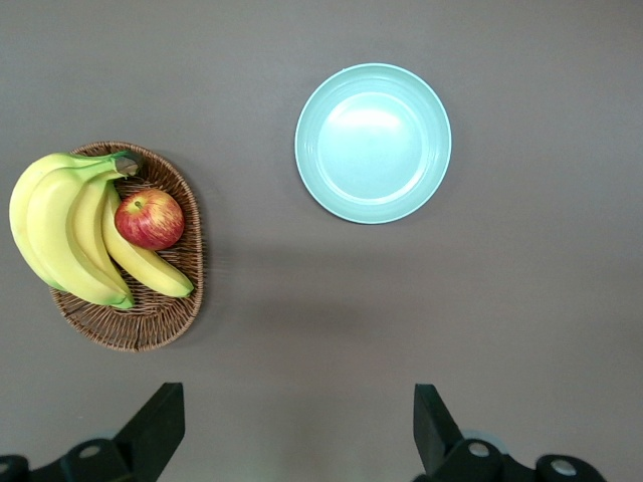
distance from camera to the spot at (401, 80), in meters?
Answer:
Maybe 0.487 meters.
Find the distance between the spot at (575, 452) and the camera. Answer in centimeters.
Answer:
I'd say 59.9 centimeters.
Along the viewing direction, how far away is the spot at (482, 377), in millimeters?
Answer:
I'd say 577 millimeters.
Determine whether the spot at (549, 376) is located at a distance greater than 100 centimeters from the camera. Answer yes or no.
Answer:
No.
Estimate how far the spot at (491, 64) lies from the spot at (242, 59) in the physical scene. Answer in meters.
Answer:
0.318 meters
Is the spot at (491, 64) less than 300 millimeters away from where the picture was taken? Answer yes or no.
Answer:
No.
